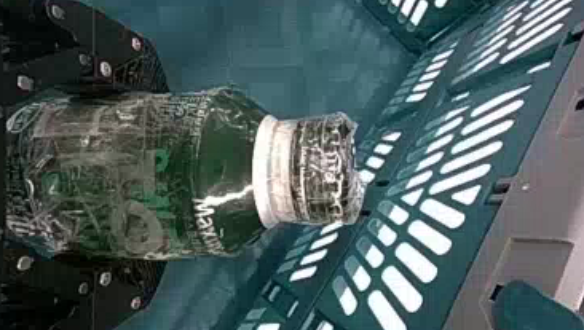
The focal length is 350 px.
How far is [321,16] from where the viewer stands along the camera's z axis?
354 mm

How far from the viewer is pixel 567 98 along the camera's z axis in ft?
0.46

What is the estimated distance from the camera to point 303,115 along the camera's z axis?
0.33 meters

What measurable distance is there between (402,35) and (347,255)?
0.27 meters

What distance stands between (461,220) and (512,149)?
1.53 inches

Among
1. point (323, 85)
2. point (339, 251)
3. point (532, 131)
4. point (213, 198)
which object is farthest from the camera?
point (323, 85)

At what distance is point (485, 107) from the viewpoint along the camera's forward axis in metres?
0.19

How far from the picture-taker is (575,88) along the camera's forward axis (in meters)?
0.14

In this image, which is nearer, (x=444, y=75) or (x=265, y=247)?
(x=444, y=75)

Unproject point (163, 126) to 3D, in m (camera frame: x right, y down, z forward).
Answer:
(-0.049, -0.015, 0.133)

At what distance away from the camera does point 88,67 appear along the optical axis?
0.428 feet

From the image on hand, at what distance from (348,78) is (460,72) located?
12.5cm

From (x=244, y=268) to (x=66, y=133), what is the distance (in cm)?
19.8

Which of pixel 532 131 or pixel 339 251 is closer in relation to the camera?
pixel 532 131

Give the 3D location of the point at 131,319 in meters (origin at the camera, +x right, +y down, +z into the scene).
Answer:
(-0.127, 0.122, 0.271)

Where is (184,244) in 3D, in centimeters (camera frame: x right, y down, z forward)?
(-4.2, 3.1, 13.4)

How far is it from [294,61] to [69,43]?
0.23m

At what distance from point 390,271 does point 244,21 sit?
0.863 feet

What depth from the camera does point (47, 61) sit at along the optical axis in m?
0.11

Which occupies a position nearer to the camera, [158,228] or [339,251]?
[158,228]

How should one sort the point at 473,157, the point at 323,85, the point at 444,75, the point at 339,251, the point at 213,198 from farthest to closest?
the point at 323,85, the point at 444,75, the point at 339,251, the point at 473,157, the point at 213,198

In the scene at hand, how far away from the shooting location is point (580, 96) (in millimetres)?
135

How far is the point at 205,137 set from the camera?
0.13 m
